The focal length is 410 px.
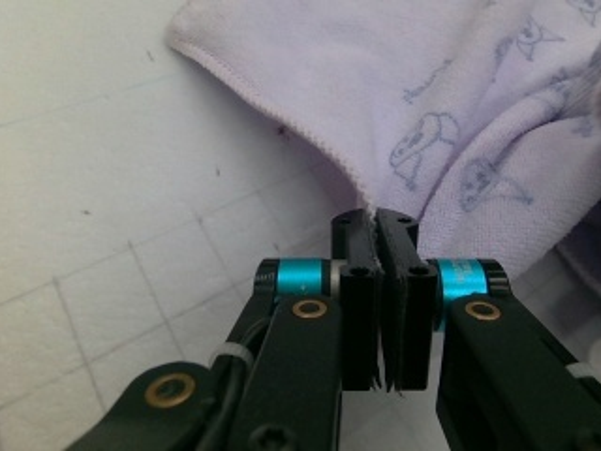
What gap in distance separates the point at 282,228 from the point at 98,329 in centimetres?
5.5

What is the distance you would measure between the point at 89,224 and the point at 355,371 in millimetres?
86

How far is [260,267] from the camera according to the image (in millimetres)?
86

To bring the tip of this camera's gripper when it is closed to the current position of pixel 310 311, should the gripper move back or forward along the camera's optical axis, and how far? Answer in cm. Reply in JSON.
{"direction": "back", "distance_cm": 4.0}

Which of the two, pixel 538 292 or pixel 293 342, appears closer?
pixel 293 342

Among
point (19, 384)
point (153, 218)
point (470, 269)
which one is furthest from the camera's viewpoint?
point (153, 218)

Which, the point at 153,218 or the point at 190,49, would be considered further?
the point at 190,49

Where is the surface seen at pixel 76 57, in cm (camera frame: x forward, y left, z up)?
(14.8, 7.8, 5.9)

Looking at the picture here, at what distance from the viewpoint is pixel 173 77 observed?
14.9 cm

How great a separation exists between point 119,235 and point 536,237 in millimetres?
112

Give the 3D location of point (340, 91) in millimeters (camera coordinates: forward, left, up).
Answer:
(140, -14, 46)

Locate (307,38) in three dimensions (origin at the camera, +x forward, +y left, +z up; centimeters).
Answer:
(15.9, -0.3, 7.3)

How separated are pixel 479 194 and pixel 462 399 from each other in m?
0.07

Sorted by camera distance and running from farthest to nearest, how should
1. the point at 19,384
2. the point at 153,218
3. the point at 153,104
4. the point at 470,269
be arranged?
the point at 153,104, the point at 153,218, the point at 19,384, the point at 470,269

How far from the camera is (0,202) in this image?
12.0 centimetres

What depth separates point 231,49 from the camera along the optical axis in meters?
0.15

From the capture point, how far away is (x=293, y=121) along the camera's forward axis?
127 mm

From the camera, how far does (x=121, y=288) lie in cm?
11.2

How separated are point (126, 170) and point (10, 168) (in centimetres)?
3.2

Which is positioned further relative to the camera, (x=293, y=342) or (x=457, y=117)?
(x=457, y=117)

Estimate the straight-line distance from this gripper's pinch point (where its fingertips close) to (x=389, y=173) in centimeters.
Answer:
2.7

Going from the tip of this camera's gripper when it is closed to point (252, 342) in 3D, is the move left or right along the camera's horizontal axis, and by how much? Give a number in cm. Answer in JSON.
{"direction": "left", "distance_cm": 2.6}

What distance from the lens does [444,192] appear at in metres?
0.12

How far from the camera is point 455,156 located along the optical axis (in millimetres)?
133

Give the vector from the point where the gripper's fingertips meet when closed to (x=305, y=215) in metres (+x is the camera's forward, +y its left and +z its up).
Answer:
(0.016, 0.016, 0.011)

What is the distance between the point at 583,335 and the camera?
11.5cm
